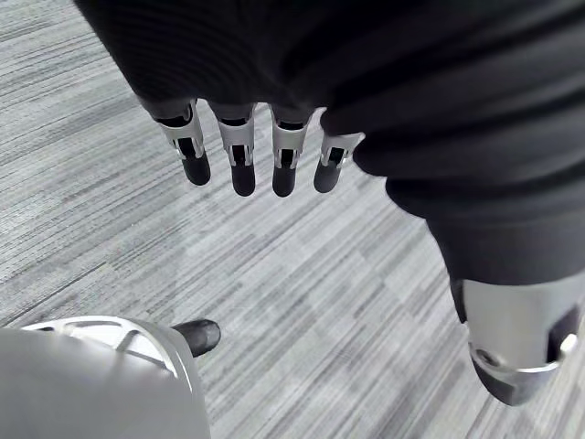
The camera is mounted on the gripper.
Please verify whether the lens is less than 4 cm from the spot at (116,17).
No.
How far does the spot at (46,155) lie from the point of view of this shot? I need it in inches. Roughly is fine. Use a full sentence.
Along the camera's viewing axis, the spot at (46,155) is 20 in out.
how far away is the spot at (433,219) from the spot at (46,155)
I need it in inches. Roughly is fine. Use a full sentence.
The actual distance between the spot at (46,155) and the spot at (433,219) is close to 27 in.
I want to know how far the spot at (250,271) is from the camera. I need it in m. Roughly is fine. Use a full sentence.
The camera is separated from the spot at (250,271) by 0.58 m.
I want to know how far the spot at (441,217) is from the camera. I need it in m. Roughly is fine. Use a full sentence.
Relative to the camera, the spot at (441,217) sits at a depth of 0.12 m.
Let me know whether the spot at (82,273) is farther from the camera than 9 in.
Yes.
